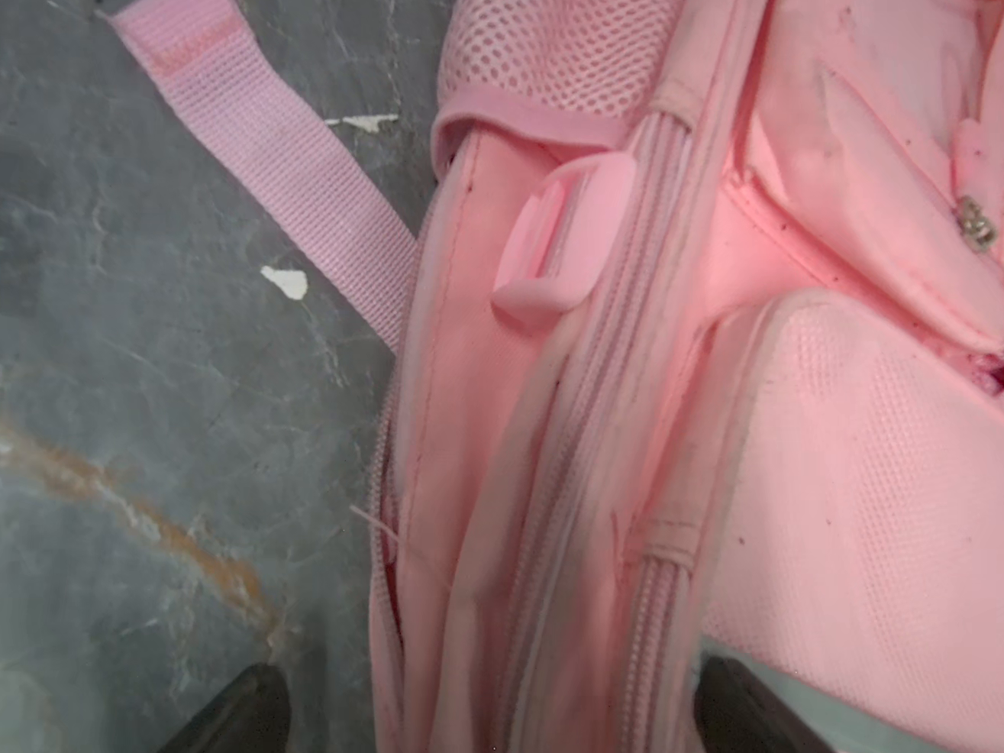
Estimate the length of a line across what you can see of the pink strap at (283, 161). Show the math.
Actual size ≈ 2.5 cm
Endpoints: (247, 188), (328, 128)
Size in pixels = √((328 − 247)² + (188 − 128)²) = 101 px
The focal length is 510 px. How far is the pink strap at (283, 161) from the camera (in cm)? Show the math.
Distance from the camera = focal length × actual size ÷ size in pixels = 510 × 2.5 ÷ 101 = 12.6 cm
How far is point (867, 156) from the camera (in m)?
0.126
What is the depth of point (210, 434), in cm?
11.3
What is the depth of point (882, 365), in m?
0.125
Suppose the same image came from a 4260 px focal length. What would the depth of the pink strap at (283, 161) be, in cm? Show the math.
Distance from the camera = focal length × actual size ÷ size in pixels = 4260 × 2.5 ÷ 101 = 105.4 cm
